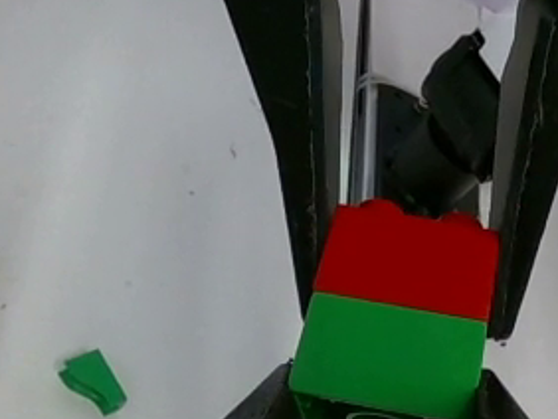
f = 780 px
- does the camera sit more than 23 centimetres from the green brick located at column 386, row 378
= nope
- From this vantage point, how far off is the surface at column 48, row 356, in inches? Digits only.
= 16.6
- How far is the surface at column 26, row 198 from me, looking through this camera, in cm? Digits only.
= 47.1
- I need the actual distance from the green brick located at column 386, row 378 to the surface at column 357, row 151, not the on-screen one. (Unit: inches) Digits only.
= 19.7
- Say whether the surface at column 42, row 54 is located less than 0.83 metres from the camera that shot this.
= yep
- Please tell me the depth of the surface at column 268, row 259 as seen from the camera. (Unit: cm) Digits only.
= 52.2
